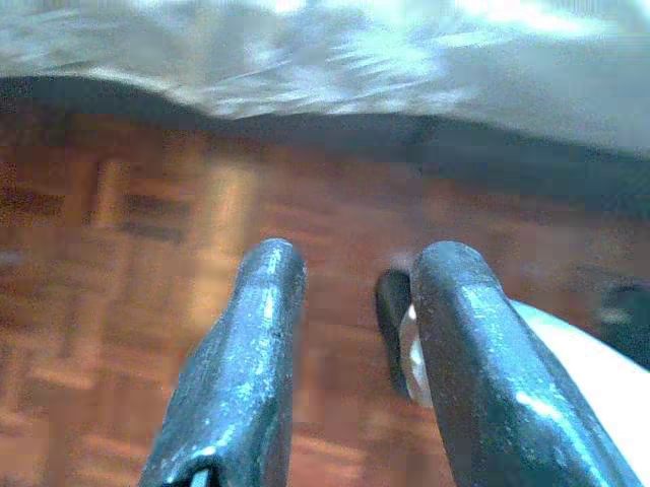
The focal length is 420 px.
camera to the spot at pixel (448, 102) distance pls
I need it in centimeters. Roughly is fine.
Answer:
Around 31 centimeters.
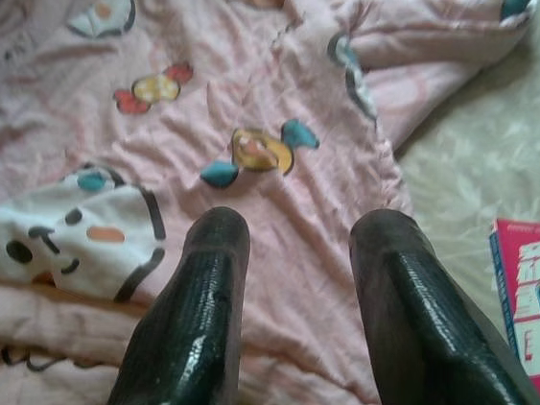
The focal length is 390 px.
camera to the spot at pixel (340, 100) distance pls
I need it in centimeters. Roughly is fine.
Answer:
Around 35 centimeters.
